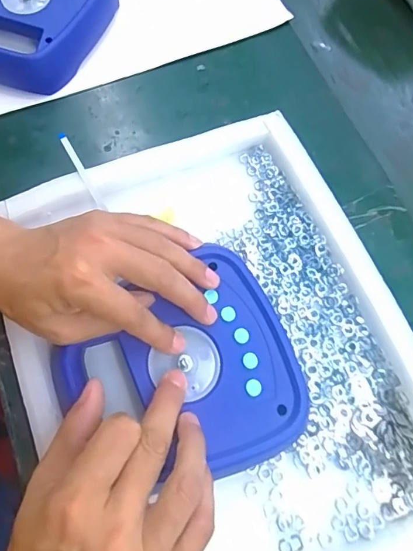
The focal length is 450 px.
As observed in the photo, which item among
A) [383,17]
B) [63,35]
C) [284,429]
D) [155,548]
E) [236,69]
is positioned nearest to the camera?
[155,548]

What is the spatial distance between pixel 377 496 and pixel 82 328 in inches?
9.87

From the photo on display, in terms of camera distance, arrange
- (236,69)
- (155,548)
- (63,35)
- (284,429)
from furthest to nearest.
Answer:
(236,69) > (63,35) > (284,429) > (155,548)

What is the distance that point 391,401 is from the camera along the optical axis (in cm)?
39.5

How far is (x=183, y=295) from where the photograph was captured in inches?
13.06

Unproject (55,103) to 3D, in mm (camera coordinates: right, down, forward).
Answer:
(-159, -180, 436)

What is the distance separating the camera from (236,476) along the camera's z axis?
1.224ft

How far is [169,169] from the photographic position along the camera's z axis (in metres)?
0.414

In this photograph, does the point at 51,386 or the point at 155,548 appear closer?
the point at 155,548

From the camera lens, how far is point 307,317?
15.87 inches

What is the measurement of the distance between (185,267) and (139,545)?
0.551 ft

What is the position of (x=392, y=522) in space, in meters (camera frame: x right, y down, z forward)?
(0.129, 0.170, 0.377)

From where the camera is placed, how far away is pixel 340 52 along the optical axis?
0.513 metres

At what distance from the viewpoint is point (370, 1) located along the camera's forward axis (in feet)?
1.837

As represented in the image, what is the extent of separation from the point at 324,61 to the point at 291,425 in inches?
15.01

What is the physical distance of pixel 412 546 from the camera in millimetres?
364

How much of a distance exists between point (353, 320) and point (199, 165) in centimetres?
18.9

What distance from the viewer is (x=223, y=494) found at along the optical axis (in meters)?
0.369

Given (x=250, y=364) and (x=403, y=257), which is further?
(x=403, y=257)

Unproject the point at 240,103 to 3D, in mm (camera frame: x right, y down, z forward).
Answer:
(34, -184, 462)

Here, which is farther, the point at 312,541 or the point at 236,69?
the point at 236,69

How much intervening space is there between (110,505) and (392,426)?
0.227m

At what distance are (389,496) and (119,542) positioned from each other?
0.214m
